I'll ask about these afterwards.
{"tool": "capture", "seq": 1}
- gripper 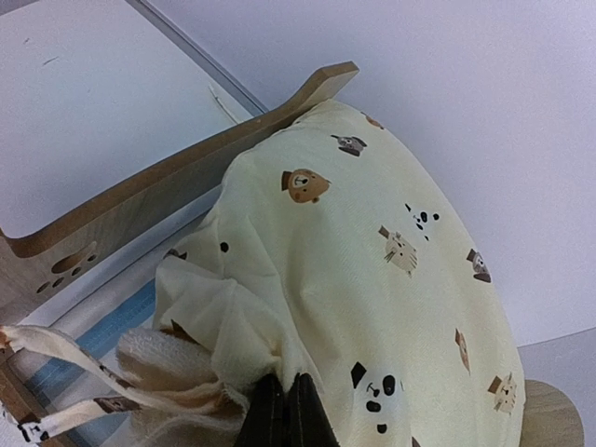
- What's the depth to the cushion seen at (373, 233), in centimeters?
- 18.3 centimeters.
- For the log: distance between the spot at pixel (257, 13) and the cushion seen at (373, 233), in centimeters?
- 39.5 centimeters.
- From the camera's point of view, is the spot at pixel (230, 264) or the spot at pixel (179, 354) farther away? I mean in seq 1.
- The spot at pixel (230, 264).
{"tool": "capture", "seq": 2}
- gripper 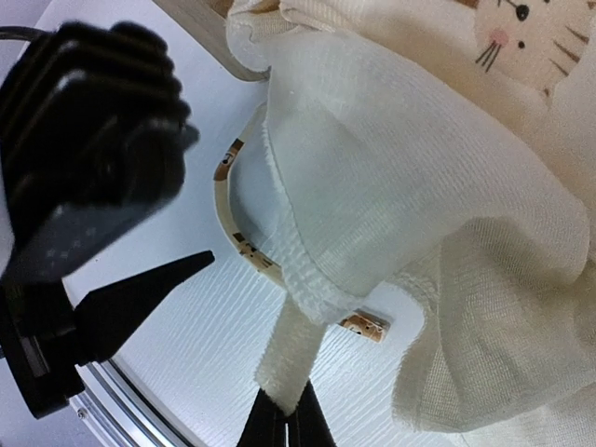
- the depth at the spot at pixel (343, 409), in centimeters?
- 18.0 centimeters.
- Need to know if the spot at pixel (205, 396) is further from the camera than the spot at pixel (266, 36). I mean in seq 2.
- Yep.
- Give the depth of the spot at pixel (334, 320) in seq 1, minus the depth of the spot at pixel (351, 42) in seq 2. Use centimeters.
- 7.3 centimeters.
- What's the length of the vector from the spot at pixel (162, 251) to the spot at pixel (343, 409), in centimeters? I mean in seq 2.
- 16.4 centimeters.
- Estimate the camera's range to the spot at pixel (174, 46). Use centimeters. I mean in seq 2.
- 21.8 centimeters.
